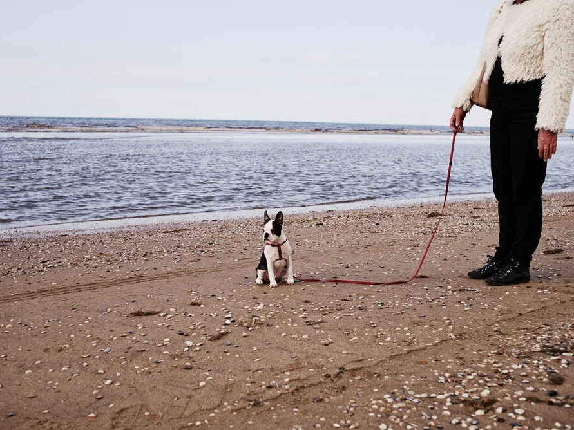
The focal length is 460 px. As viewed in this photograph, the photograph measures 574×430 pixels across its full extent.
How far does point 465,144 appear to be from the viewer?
1797 inches

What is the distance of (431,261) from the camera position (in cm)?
631

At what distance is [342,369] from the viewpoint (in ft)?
10.5

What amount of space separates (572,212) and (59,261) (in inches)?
419

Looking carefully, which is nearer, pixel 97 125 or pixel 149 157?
pixel 149 157

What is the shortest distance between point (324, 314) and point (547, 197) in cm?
1271

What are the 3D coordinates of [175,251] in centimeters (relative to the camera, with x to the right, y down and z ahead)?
(-181, 59, 742)

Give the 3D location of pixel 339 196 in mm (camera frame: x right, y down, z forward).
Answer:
(1662, -599, 14537)

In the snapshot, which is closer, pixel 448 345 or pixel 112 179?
pixel 448 345

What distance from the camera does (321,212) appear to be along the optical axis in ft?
38.4

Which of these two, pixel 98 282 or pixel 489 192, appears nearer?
pixel 98 282

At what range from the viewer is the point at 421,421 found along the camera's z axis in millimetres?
2563

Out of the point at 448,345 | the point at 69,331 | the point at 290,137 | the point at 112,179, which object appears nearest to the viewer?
the point at 448,345

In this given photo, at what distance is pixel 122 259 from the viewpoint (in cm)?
697

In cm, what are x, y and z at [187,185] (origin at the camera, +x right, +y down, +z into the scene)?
(-332, -98, 1535)

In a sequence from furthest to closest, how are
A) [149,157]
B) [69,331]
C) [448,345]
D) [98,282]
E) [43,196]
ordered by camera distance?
[149,157] → [43,196] → [98,282] → [69,331] → [448,345]

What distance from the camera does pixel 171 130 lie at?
62.2 metres

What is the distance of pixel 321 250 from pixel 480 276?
2.76 meters

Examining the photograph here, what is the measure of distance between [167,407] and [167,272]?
349 centimetres

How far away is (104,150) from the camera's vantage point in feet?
84.7

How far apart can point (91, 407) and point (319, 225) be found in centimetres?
709

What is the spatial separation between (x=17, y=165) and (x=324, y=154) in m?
16.5

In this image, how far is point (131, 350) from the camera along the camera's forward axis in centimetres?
368
